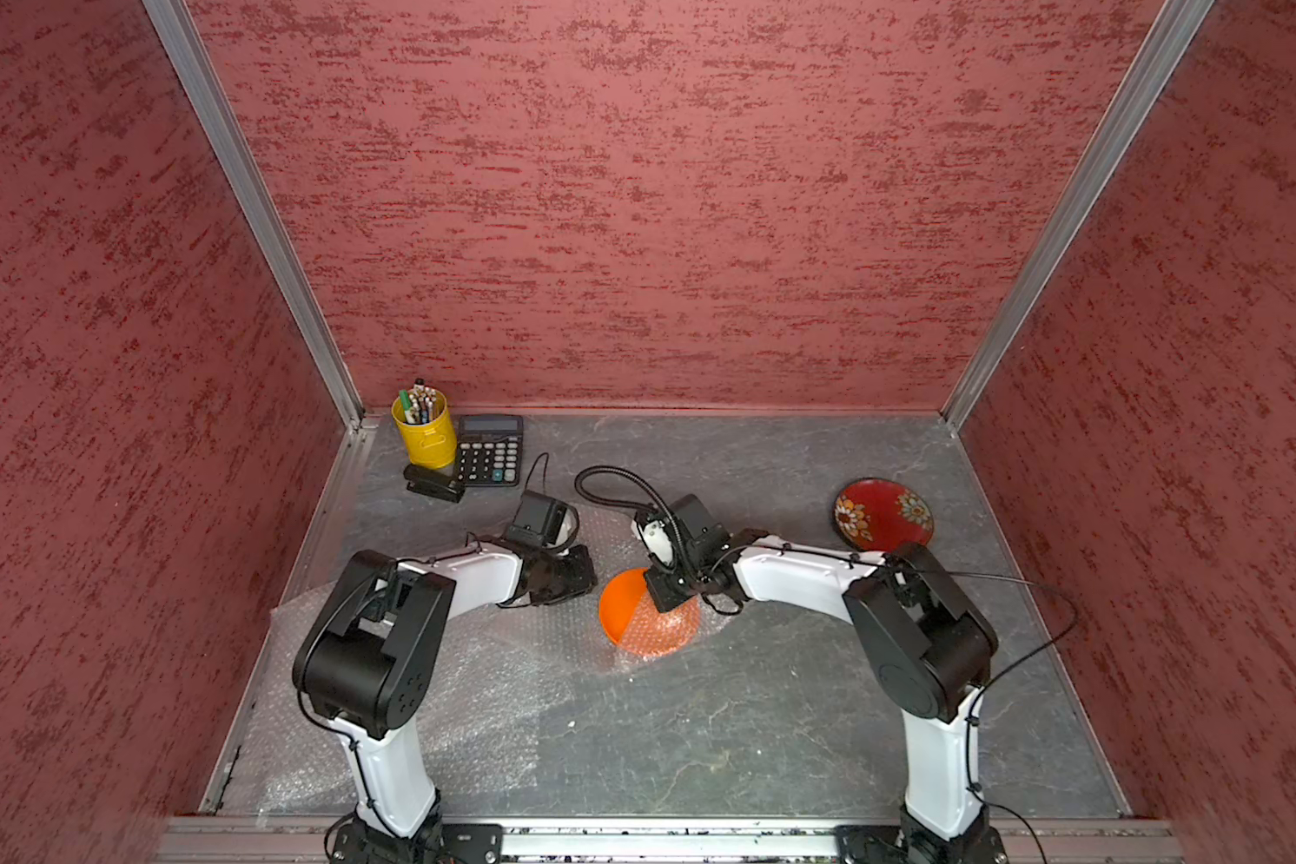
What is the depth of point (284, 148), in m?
0.88
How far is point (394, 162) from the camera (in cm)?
89.1
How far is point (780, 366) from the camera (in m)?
1.18
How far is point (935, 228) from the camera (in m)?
0.97
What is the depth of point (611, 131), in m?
0.85
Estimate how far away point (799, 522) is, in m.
1.08
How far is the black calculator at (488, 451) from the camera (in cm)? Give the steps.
Edges: (453, 451), (523, 451)
Actual span ≈ 12.6 cm
Span in the image = 523 - 453 = 70 px
Focal length ≈ 630 px
Distance from the camera = focal length × actual span / span in the image = 630 × 12.6 / 70 = 113.4 cm
